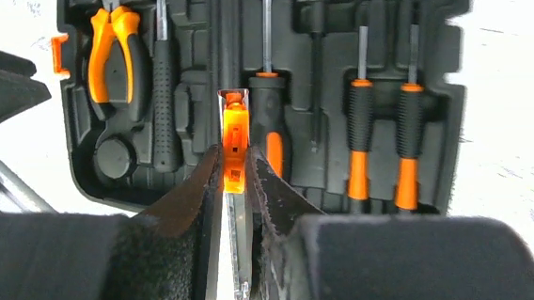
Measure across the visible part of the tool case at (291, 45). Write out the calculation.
True size ≈ 29.8 cm
Edge pixels: (54, 45), (460, 45)
Apparent size = 460 - 54 = 406 px
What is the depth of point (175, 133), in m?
0.29
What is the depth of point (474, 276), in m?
0.03
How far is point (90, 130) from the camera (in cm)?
31.3
